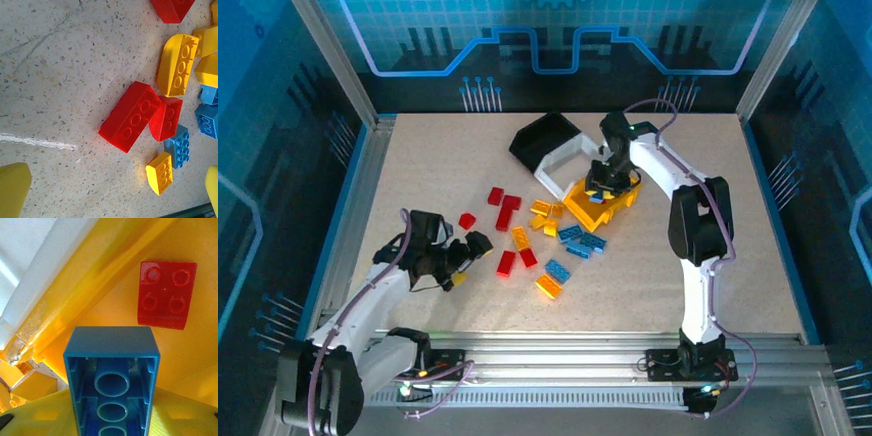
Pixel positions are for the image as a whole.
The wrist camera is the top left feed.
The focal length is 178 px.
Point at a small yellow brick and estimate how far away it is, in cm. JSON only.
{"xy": [159, 173], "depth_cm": 23.7}
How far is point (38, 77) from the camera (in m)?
0.124
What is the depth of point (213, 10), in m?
0.212
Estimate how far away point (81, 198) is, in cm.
19.3
